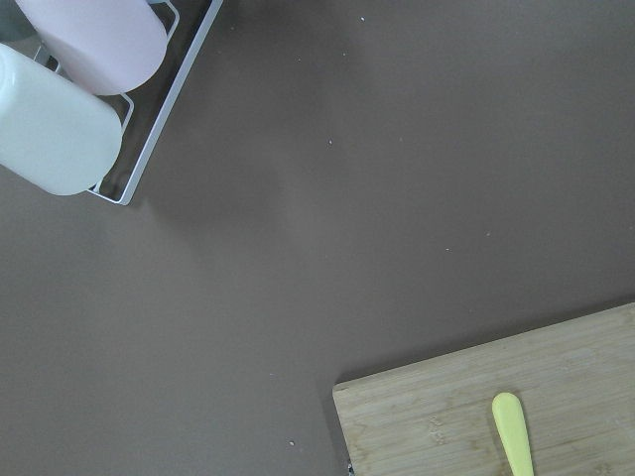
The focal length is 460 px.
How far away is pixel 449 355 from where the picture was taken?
1.211 feet

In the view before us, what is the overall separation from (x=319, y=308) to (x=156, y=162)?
0.639 ft

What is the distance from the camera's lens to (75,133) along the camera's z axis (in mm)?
298

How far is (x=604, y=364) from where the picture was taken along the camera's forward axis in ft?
1.164

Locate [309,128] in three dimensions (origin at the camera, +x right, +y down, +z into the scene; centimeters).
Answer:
(-0.8, -9.8, 40.1)

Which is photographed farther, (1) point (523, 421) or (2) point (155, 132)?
(2) point (155, 132)

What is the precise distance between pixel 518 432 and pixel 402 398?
8.9 cm

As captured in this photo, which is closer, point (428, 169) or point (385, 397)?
point (385, 397)

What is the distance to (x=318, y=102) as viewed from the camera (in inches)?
15.82

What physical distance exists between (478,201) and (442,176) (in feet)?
0.122

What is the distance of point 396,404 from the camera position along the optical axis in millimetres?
366

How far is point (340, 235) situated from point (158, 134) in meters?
0.185

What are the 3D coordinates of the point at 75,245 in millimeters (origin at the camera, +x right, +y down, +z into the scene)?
(-216, 4, 412)

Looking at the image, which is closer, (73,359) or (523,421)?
(523,421)

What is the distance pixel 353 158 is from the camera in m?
0.397

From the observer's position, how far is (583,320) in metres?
0.359

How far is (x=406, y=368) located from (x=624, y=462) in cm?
17.7

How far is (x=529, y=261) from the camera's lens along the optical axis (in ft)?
1.248

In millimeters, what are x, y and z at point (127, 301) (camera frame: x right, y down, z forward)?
(-167, 54, 406)

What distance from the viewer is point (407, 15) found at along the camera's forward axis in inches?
15.74

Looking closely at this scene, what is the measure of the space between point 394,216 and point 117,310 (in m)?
0.255
